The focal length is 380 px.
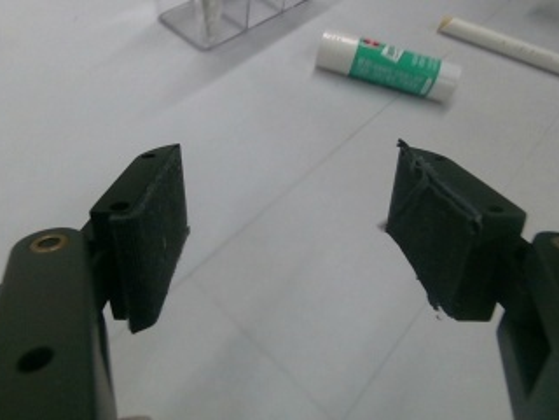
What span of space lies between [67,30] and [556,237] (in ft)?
1.037

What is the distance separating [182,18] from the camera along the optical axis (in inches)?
11.17

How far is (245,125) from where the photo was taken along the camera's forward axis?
240mm

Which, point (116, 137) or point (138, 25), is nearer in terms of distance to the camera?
point (116, 137)

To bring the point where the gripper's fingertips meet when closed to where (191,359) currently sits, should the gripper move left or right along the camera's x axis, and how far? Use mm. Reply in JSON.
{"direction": "left", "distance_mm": 39}

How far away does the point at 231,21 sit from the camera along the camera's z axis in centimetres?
27.4

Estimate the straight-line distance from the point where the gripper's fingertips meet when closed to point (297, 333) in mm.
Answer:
91

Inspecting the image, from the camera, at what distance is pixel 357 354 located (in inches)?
6.83

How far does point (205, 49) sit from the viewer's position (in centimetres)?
27.3

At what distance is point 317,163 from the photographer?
9.09 inches

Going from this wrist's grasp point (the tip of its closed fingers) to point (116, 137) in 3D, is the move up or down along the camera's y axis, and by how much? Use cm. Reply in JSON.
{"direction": "up", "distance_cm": 3.9}

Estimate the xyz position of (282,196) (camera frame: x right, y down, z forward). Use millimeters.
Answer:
(1, -7, 215)

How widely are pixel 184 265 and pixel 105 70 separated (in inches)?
6.11

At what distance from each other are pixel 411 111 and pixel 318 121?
0.224 ft

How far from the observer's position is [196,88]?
0.252 m

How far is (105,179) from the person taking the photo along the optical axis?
206mm

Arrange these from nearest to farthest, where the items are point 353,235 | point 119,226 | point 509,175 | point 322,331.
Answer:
point 119,226, point 322,331, point 353,235, point 509,175

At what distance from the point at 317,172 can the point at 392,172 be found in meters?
0.047

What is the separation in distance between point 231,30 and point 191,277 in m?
0.192

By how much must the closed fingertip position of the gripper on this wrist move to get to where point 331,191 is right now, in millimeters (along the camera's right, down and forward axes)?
(29, -6, 113)

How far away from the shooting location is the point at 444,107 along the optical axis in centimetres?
27.1

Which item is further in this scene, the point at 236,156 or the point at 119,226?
the point at 236,156

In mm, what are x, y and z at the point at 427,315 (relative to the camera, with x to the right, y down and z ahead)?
(72, 52, 188)

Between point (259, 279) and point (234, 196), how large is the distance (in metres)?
0.050

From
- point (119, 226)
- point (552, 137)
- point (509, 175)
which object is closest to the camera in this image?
point (119, 226)

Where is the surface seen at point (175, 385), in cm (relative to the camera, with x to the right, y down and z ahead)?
(-4.4, 7.4, 15.7)
